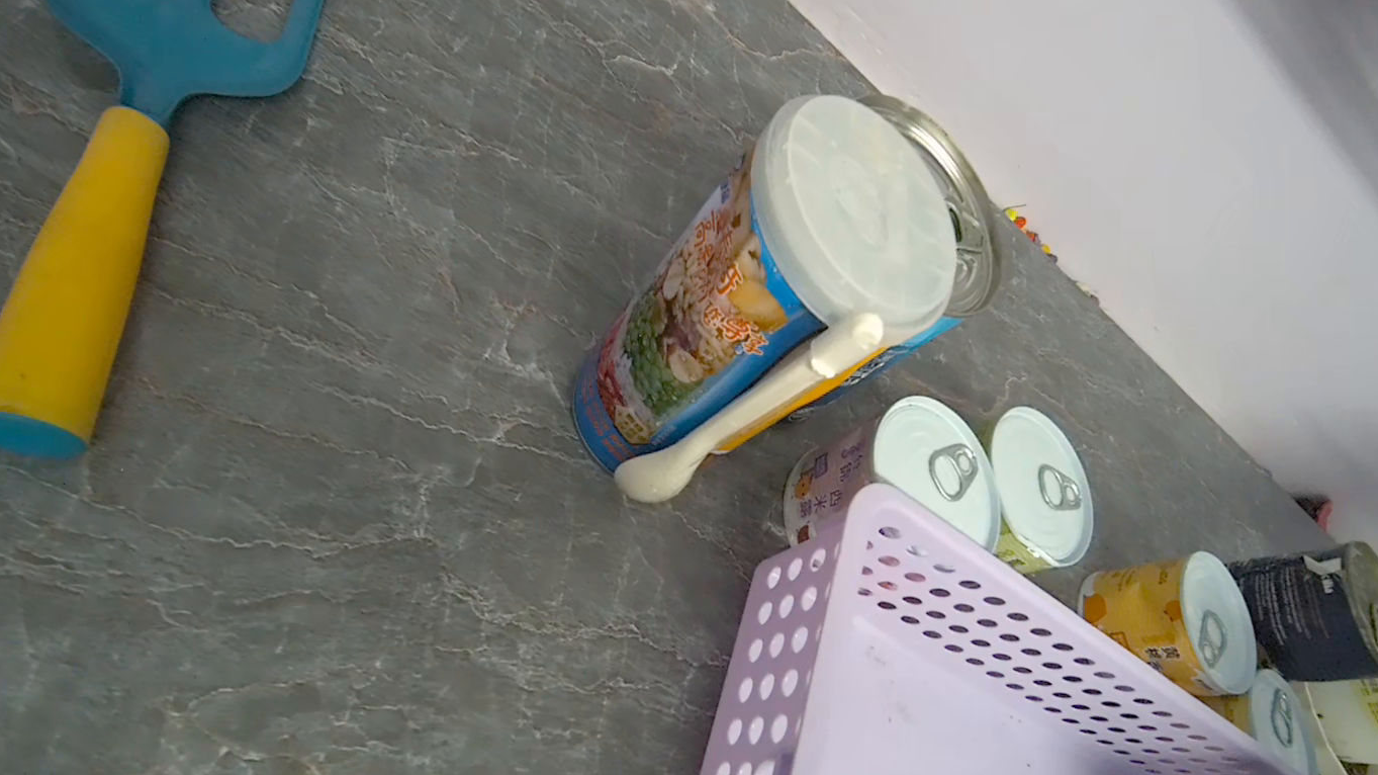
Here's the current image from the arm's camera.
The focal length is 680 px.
Prompt: I need the length of the yellow handle near (31, 398). Reply in plain English.
Response: In the real world, the longest dimension of the yellow handle near (31, 398) is about 10.3 centimeters.

